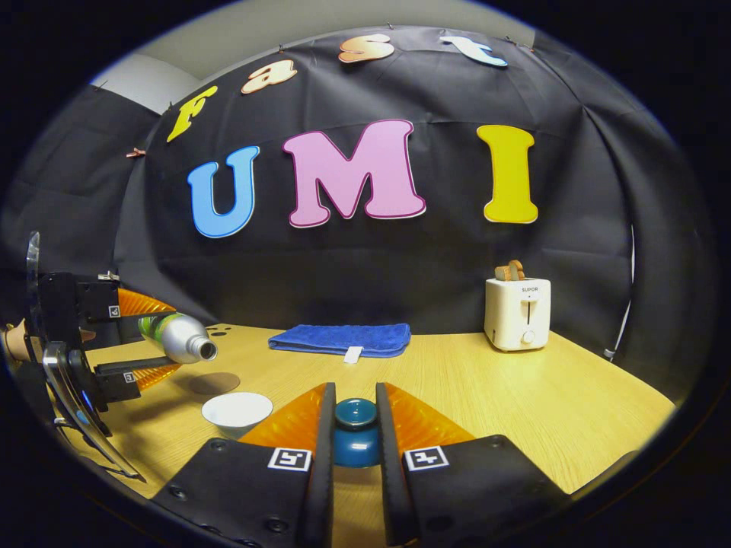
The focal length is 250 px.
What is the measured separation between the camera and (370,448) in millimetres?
81

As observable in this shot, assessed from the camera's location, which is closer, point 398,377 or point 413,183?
point 398,377

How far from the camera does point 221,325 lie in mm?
866

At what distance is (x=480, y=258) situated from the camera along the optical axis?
575 millimetres

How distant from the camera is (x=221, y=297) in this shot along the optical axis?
2.619 ft

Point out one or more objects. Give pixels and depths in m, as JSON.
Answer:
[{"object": "round coaster", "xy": [214, 383], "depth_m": 0.349}, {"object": "teacup", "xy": [237, 411], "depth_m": 0.191}, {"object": "blue lid", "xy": [356, 432], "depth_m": 0.091}]

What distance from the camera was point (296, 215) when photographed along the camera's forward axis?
67.2 cm

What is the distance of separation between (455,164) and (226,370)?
0.760 meters

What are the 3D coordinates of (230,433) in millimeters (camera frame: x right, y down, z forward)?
(-132, 179, 165)

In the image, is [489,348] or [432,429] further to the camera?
[489,348]

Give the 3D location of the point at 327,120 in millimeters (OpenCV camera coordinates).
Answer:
(-110, -534, 607)

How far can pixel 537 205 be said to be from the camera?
0.477m

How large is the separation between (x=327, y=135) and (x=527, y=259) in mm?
673

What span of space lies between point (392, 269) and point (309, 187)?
351 mm

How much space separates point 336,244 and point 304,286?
0.173 m

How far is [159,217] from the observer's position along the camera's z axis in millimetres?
827

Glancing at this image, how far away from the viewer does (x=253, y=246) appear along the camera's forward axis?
0.724 meters

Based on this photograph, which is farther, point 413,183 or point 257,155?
point 257,155
